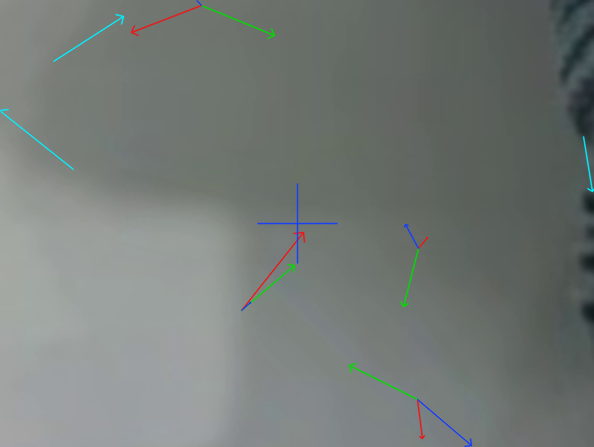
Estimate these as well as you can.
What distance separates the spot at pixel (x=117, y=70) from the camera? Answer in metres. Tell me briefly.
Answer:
0.187 m from the camera.
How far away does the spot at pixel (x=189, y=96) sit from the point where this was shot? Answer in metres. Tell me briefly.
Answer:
It's 0.187 m away.
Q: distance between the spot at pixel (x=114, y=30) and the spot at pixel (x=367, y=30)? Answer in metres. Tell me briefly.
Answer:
~0.034 m
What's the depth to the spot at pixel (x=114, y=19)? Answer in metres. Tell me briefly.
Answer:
Somewhere near 0.186 m.
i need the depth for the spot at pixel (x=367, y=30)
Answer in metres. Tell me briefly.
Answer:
The depth is 0.187 m.
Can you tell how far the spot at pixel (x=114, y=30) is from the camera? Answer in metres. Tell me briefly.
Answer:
Looks like 0.186 m.
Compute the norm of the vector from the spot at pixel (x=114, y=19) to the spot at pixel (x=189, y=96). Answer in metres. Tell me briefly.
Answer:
~0.014 m
